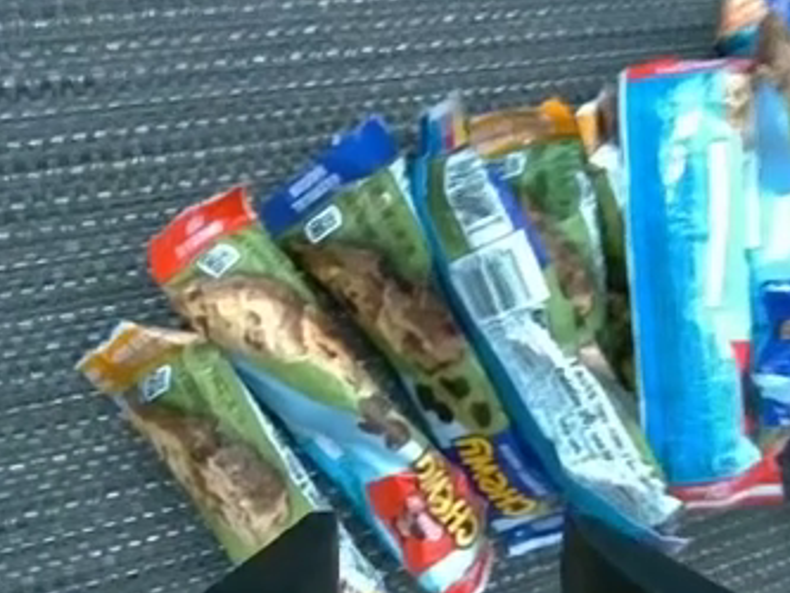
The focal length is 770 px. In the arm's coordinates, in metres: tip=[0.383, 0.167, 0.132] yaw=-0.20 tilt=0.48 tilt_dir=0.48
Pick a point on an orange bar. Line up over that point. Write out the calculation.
Orange bar: at (212, 456)
Where the gripper would land: (284, 469)
Offset right in the image ≈ -0.019 m
Offset up in the image ≈ 0.004 m
Image right, in the arm's axes = (cos(yaw), sin(yaw)) = (cos(-0.20), sin(-0.20)) = (0.980, -0.199)
Image up, in the arm's axes = (-sin(yaw), cos(yaw)) = (0.199, 0.980)
Move = offset right * image right + offset up * image up = -0.019 * (0.980, -0.199) + 0.004 * (0.199, 0.980) = (-0.018, 0.008) m
Goal = tip + move = (0.383, 0.167) + (-0.018, 0.008) = (0.365, 0.175) m
Length of the move = sqrt((-0.018)^2 + 0.008^2) = 0.01970 m
Lined up to begin with (within 0.02 m)? 0.01970 < 0.02, so yes
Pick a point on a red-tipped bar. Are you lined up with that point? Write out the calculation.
Red-tipped bar: at (328, 397)
Where the gripper would land: (284, 469)
Offset right in the image ≈ 0.011 m
Offset up in the image ≈ 0.018 m
Image right, in the arm's axes = (cos(yaw), sin(yaw)) = (cos(-0.20), sin(-0.20)) = (0.980, -0.199)
Image up, in the arm's axes = (-sin(yaw), cos(yaw)) = (0.199, 0.980)
Move = offset right * image right + offset up * image up = 0.011 * (0.980, -0.199) + 0.018 * (0.199, 0.980) = (0.014, 0.015) m
Goal = tip + move = (0.383, 0.167) + (0.014, 0.015) = (0.397, 0.182) m
Length of the move = sqrt(0.014^2 + 0.015^2) = 0.021 m
Lined up (within 0.02 m)? 0.021 >= 0.02, so no
